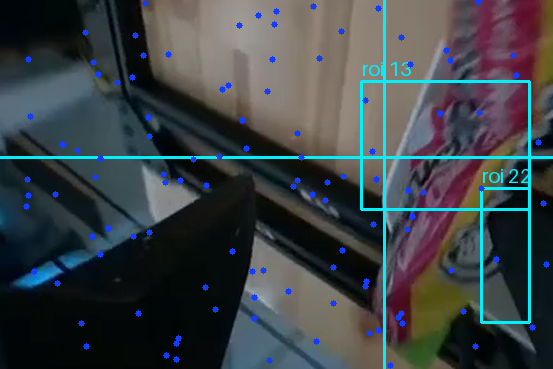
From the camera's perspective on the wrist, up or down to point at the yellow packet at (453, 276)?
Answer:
Down
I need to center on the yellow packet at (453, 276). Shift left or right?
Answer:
Right
